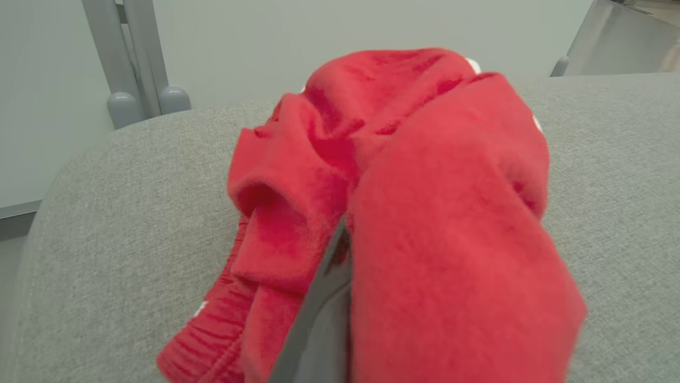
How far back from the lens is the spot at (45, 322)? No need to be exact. Approximately 7 inches.
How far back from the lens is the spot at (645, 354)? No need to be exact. Approximately 6 inches.
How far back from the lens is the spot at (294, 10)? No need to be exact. Approximately 22 inches.
